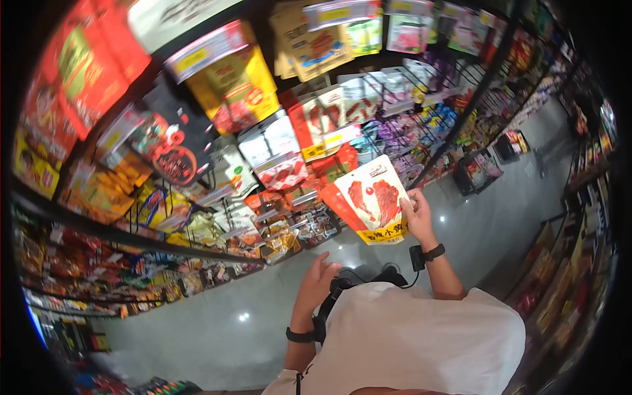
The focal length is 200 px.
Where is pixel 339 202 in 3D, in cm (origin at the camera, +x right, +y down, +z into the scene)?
(5.9, 1.3, 51.0)

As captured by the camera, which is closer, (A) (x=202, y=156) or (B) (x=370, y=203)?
(A) (x=202, y=156)

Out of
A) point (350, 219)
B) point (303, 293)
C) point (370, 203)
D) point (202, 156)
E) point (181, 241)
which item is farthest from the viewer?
point (181, 241)

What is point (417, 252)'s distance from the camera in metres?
0.459

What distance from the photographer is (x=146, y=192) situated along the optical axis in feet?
1.714

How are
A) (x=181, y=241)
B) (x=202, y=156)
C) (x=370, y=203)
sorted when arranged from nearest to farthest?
(x=202, y=156) → (x=370, y=203) → (x=181, y=241)

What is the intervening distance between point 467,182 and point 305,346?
1.606m

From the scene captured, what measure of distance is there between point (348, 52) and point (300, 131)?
0.969 ft

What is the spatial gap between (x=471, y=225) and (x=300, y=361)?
1.647m

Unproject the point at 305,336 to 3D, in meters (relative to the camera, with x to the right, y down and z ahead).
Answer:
(-0.024, 0.307, 0.367)

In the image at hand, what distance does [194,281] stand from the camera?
1.299 metres

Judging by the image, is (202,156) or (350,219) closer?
(202,156)

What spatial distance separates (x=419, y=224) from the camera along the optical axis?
0.436 m

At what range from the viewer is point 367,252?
1.457 meters

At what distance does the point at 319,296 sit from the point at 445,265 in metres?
0.311

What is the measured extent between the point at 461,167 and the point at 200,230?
1.793m

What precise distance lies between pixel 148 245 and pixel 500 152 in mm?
3295

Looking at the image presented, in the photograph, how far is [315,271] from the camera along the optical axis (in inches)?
17.40

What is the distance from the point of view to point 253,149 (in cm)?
54.6

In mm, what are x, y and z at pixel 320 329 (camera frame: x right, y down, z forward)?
(10, 315, 404)

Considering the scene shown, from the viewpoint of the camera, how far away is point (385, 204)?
0.477 metres

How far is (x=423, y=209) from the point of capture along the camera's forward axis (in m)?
0.435
